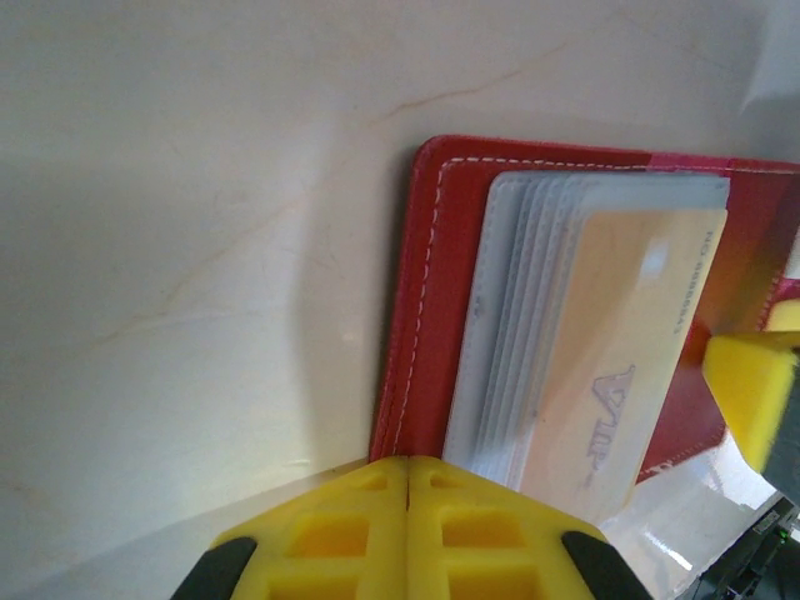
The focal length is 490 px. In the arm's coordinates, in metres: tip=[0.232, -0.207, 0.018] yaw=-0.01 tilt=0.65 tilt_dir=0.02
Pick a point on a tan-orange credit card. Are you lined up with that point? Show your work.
Tan-orange credit card: at (613, 338)
Going straight down, the gripper lands at: (397, 471)
Error right in the picture ≈ 0.047 m
Error up in the picture ≈ 0.019 m
Picture right, in the arm's axes = (cos(yaw), sin(yaw)) = (cos(-0.01), sin(-0.01)) = (1.000, -0.010)
Picture up, in the arm's axes = (-sin(yaw), cos(yaw)) = (0.010, 1.000)
Move = error right × picture right + error up × picture up = 0.047 × (1.000, -0.010) + 0.019 × (0.010, 1.000) = (0.047, 0.019) m
Target = tip + move = (0.232, -0.207) + (0.047, 0.019) = (0.279, -0.188) m
Distance to move = √(0.047² + 0.019²) = 0.051 m
Lined up (within 0.02 m)? 0.051 ≥ 0.02, so no
